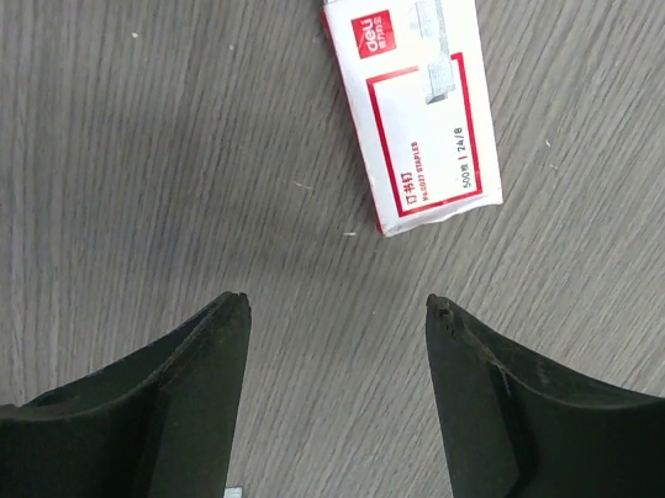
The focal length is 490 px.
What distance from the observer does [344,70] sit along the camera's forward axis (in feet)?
0.42

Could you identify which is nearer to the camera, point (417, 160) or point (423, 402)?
point (417, 160)

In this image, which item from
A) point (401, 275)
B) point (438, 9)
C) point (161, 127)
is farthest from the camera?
point (401, 275)

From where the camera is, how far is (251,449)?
0.20 metres

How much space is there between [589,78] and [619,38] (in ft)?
0.04

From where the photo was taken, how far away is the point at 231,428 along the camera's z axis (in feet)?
0.42

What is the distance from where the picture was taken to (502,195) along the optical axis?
0.16m

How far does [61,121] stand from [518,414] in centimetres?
14.1

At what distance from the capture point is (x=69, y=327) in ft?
0.56

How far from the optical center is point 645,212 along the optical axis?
16.4 centimetres

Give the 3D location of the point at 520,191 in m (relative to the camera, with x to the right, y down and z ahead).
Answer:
(0.062, -0.019, 0.158)

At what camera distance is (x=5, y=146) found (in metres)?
0.14

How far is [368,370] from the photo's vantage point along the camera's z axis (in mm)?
187

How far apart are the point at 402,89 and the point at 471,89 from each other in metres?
0.02

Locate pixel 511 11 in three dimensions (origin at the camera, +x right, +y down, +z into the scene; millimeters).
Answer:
(51, -67, 134)

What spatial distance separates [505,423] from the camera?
7.8 cm

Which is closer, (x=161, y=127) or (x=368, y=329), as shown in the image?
(x=161, y=127)

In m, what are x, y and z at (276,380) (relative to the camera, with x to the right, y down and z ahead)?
(-0.021, 0.050, 0.187)

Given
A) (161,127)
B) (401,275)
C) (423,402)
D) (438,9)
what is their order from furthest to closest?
1. (423,402)
2. (401,275)
3. (161,127)
4. (438,9)

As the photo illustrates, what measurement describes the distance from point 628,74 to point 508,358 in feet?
0.35

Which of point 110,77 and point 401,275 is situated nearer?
point 110,77

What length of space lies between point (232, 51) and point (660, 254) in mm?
163

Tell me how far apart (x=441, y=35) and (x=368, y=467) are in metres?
0.17
